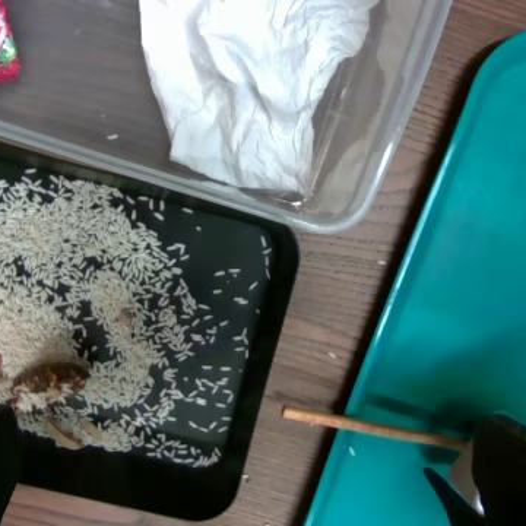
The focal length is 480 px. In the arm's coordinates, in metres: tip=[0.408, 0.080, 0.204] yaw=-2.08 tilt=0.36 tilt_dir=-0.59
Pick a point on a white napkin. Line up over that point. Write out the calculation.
White napkin: pixel (243, 56)
Where the gripper would land: (238, 286)
Gap right in the picture ≈ 0.002 m
Gap up in the picture ≈ 0.130 m
Picture right, in the arm's axes = (cos(yaw), sin(yaw)) = (cos(-2.08), sin(-2.08)) = (-0.487, -0.873)
Picture up, in the arm's axes = (-sin(yaw), cos(yaw)) = (0.873, -0.487)
Move = gap right × picture right + gap up × picture up = 0.002 × (-0.487, -0.873) + 0.130 × (0.873, -0.487) = (0.113, -0.065) m
Goal = tip + move = (0.408, 0.080) + (0.113, -0.065) = (0.521, 0.015) m
Distance to move = √(0.113² + (-0.065)²) = 0.130 m
Lined up to begin with (within 0.02 m)? 0.130 ≥ 0.02, so no
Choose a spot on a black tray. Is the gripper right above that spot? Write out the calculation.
Black tray: pixel (126, 479)
Where the gripper would land: (238, 286)
Gap right in the picture ≈ -0.073 m
Gap up in the picture ≈ -0.131 m
Picture right, in the arm's axes = (cos(yaw), sin(yaw)) = (cos(-2.08), sin(-2.08)) = (-0.487, -0.873)
Picture up, in the arm's axes = (-sin(yaw), cos(yaw)) = (0.873, -0.487)
Move = gap right × picture right + gap up × picture up = -0.073 × (-0.487, -0.873) + (-0.131) × (0.873, -0.487) = (-0.079, 0.128) m
Goal = tip + move = (0.408, 0.080) + (-0.079, 0.128) = (0.329, 0.208) m
Distance to move = √((-0.079)² + 0.128²) = 0.150 m
Lined up (within 0.02 m)? 0.150 ≥ 0.02, so no
